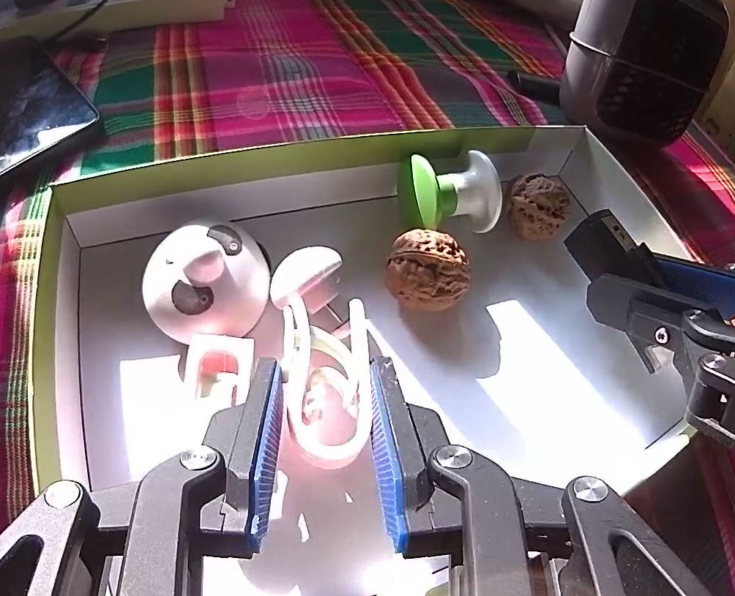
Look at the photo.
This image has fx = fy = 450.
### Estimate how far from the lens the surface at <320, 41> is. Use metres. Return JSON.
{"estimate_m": 0.270}

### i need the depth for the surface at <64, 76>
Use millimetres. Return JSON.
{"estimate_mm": 193}

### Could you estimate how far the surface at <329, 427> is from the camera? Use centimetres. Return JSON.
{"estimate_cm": 12.8}

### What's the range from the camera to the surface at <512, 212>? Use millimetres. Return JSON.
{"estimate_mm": 185}

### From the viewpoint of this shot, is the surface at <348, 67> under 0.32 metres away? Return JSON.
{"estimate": true}

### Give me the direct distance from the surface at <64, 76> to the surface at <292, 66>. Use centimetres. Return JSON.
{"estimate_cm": 13.9}

